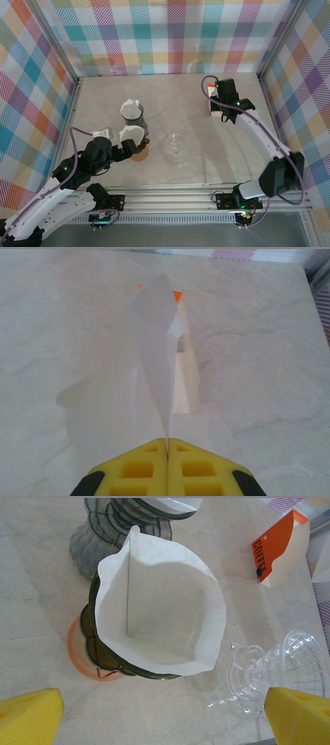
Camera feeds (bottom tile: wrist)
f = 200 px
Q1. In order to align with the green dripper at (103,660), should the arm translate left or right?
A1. Left

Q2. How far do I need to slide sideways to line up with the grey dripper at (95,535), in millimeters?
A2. 72 millimeters to the left

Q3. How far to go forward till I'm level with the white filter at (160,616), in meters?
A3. 0.111 meters

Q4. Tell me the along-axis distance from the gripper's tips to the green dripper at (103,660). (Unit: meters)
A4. 0.091 meters

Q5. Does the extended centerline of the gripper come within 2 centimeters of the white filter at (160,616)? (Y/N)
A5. Y

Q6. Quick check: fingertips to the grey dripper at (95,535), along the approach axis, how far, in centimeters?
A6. 17.0 centimeters

